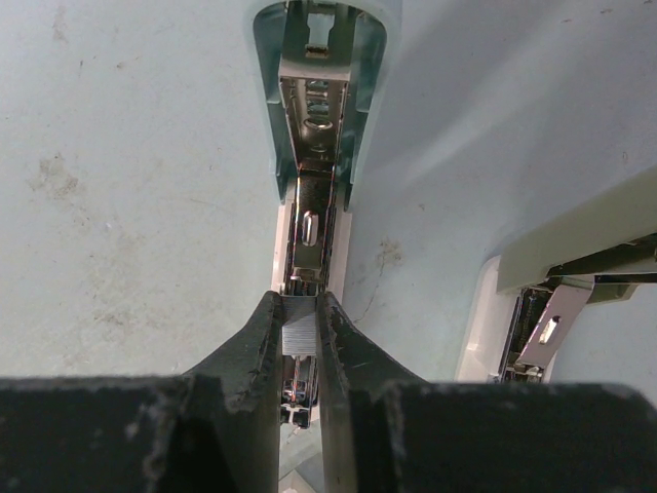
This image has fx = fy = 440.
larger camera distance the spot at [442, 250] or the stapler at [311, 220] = the spot at [442, 250]
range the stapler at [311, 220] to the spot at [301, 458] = 12cm
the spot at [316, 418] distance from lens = 19cm
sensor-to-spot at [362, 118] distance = 10cm
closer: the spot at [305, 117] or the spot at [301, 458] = the spot at [305, 117]
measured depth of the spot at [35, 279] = 19cm
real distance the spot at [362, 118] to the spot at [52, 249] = 16cm
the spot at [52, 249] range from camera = 19cm
